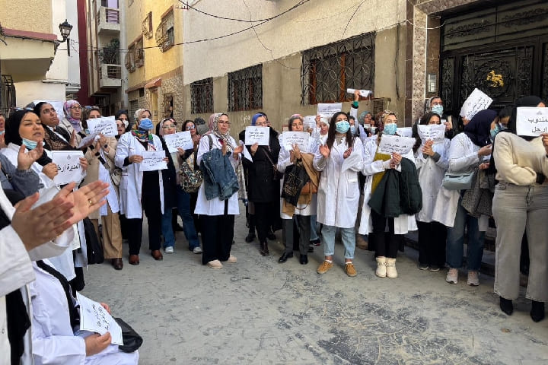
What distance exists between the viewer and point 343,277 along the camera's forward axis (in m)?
5.02

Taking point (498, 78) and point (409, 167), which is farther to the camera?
point (498, 78)

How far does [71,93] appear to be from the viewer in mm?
29984

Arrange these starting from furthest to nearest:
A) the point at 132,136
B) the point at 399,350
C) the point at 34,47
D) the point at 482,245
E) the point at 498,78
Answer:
the point at 34,47 > the point at 498,78 > the point at 132,136 > the point at 482,245 > the point at 399,350

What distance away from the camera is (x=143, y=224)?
8.01 m

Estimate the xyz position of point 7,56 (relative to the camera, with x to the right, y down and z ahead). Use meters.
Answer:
(-5.81, -2.74, 9.73)

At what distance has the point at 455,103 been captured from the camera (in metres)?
7.22

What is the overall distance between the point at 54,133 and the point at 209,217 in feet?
6.31

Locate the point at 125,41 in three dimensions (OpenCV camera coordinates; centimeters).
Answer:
(-889, -847, 2680)

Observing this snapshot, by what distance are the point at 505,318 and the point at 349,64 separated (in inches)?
231

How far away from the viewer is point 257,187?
5.84 m

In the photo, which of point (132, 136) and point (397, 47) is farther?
point (397, 47)

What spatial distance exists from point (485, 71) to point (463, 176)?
296 cm

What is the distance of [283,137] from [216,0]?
10791 mm

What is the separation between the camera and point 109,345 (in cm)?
246

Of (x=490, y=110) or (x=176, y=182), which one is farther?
(x=176, y=182)

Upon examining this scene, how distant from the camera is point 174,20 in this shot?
59.7 ft

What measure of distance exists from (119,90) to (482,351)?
2895 centimetres

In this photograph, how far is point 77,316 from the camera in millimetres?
2488

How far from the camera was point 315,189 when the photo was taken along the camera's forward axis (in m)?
5.31

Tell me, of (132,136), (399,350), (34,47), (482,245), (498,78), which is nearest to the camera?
(399,350)

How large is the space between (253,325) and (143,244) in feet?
11.1

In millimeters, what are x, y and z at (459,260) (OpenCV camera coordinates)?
(2000, 842, 4816)
